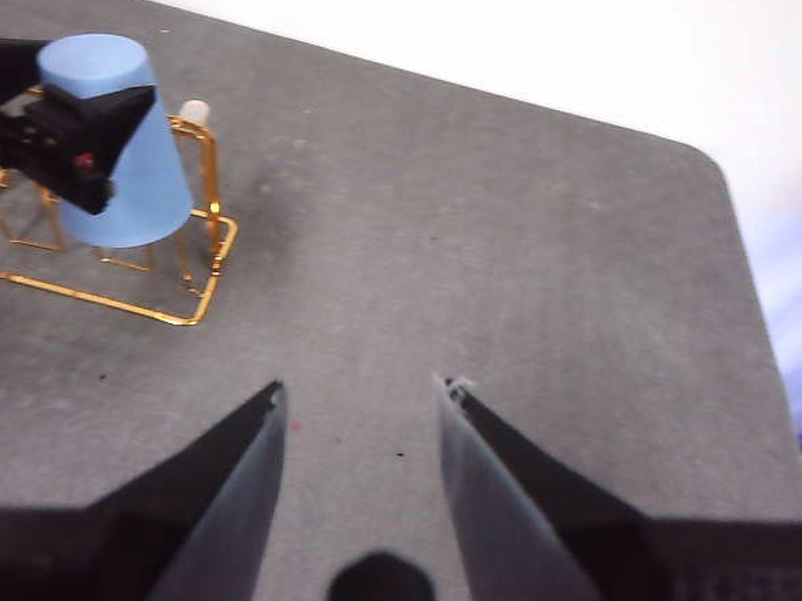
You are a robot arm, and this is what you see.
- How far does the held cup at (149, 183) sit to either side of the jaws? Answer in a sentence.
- I'd say 14.0 cm left.
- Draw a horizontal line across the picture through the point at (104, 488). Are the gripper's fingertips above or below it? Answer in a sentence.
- In the picture, the gripper's fingertips are above the point at (104, 488).
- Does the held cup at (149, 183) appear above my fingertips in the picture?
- Yes.
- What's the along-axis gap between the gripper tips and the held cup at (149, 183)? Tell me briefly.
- Looks like 27.2 cm.
